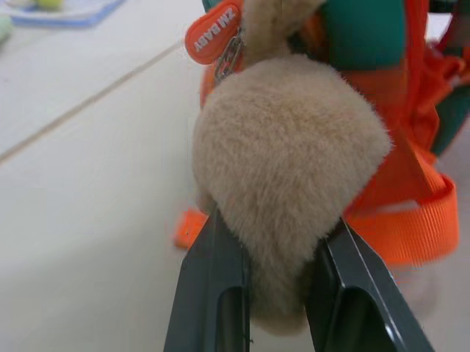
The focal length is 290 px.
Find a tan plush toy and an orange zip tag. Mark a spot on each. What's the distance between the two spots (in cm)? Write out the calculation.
Tan plush toy: pixel (286, 176), depth ≈ 6.3 cm
Orange zip tag: pixel (214, 33), depth ≈ 10.1 cm
Gap across the image ≈ 5.4 cm
Depth gap = 10.1 - 6.3 = 3.8 cm
Distance = sqrt(gap across the image^2 + depth gap^2) = sqrt(5.4^2 + 3.8^2) = 6.6 cm
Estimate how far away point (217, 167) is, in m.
0.07
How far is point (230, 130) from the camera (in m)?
0.07
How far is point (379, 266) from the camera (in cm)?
6.1
